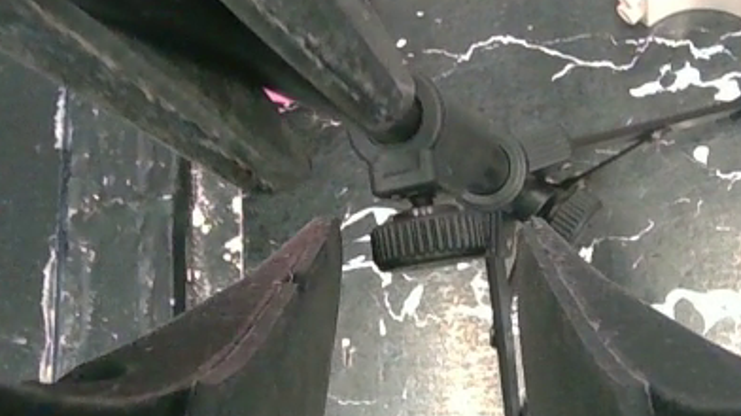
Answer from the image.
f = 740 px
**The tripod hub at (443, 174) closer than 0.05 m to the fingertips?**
Yes.

